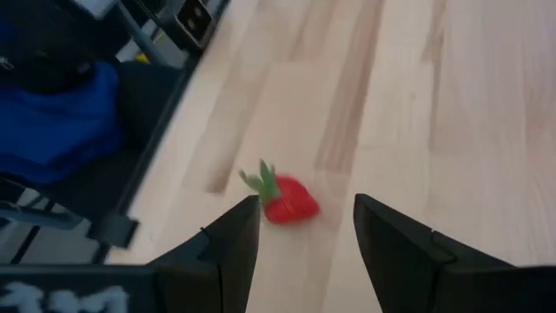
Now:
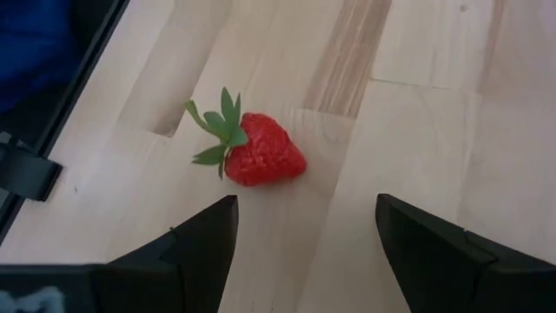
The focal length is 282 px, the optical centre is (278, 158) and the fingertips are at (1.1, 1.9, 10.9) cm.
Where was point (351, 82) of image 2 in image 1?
[345, 149]
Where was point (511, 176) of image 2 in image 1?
[457, 207]
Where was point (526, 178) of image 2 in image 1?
[467, 208]
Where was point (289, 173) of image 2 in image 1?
[308, 215]
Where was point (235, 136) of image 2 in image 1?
[272, 192]
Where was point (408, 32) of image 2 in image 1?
[380, 113]
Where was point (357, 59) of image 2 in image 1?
[348, 133]
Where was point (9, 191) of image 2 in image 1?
[98, 242]
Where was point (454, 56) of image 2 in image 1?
[411, 128]
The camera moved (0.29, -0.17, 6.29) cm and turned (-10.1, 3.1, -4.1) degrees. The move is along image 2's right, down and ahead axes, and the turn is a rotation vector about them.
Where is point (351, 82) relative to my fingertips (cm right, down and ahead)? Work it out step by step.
In image 1: (345, 149)
Lens distortion: small
Without the rotation = (345, 149) rotated by (10.1, -3.1, 4.1) degrees = (332, 103)
Disparity in y = 103 - 82 = 21 px
Pixels from centre = 103 - 158 = -55 px
Depth = (focal length × move down - pixels from centre × move ahead) / disparity = (282 × (-0.17) - (-55) × 6.29) / 21 = (-47.94 - (-345.95)) / 21 = 298.01 / 21 = 14.2 cm
Right of the camera = (x - centre x) × depth / focal length = (351 - 278) × 14.2 / 282 = 3.7 cm
Down from the camera = (y - centre y) × depth / focal length = (82 - 158) × 14.2 / 282 = -3.8 cm
Offset = (right, down, depth) - fingertips = (3.7, -3.8, 14.2) - (1.1, 1.9, 10.9) = (2.6, -5.7, 3.3) cm
Between the fingers? no
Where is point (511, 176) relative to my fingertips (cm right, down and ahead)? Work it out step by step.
In image 1: (457, 207)
Lens distortion: small
Without the rotation = (457, 207) rotated by (10.1, -3.1, 4.1) degrees = (431, 168)
Disparity in x = 431 - 511 = -80 px
Pixels from centre = 431 - 278 = 153 px
Depth = (focal length × move right - pixels from centre × move ahead) / disparity = (282 × 0.29 - 153 × 6.29) / (-80) = (81.78 - 962.37) / (-80) = -880.59 / (-80) = 11.0 cm
Right of the camera = (x - centre x) × depth / focal length = (511 - 278) × 11.0 / 282 = 9.1 cm
Down from the camera = (y - centre y) × depth / focal length = (176 - 158) × 11.0 / 282 = 0.7 cm
Offset = (right, down, depth) - fingertips = (9.1, 0.7, 11.0) - (1.1, 1.9, 10.9) = (8.0, -1.2, 0.1) cm
Between the fingers? no
